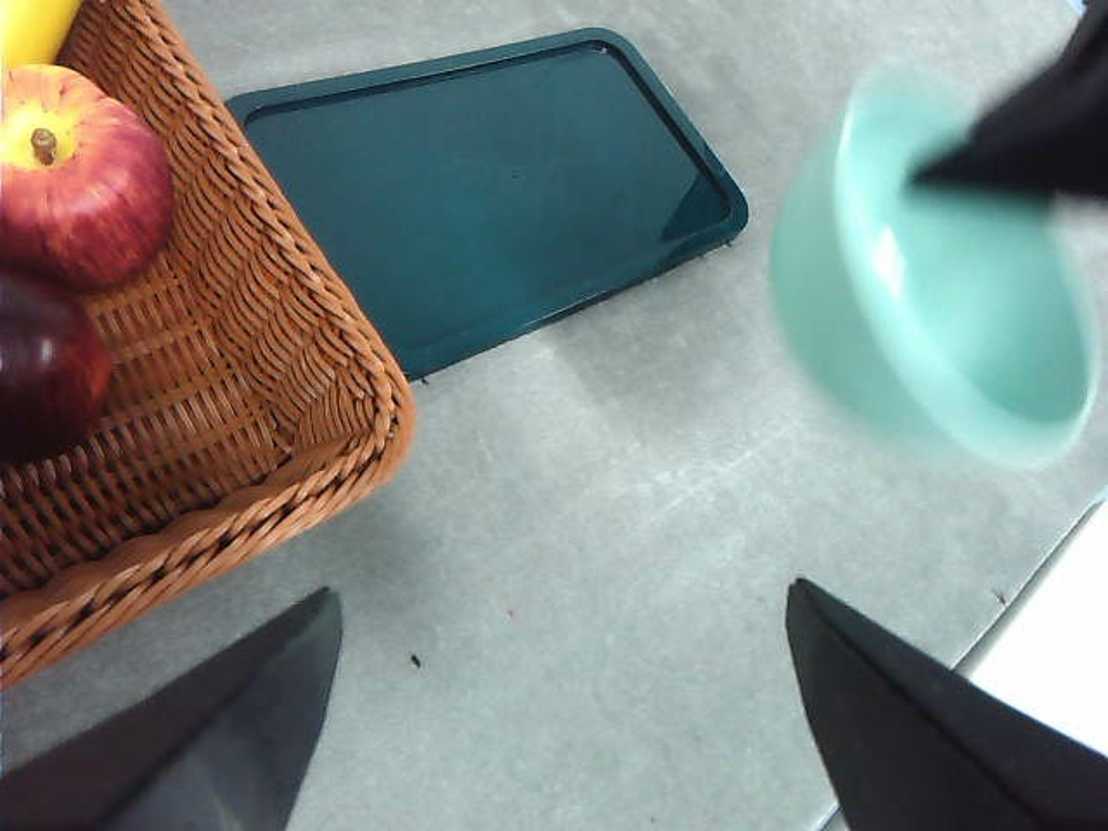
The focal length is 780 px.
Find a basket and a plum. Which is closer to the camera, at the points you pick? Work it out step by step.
Basket: pixel (227, 390), depth ≈ 31.4 cm
Plum: pixel (44, 364), depth ≈ 23.9 cm
Depths: 23.9 < 31.4
Closer: plum
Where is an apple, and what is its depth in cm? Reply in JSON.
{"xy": [78, 173], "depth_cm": 25.7}
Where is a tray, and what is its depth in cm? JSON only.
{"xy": [487, 193], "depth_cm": 41.3}
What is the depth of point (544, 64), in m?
0.469
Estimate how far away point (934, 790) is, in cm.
8.2
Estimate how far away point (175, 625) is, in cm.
28.1
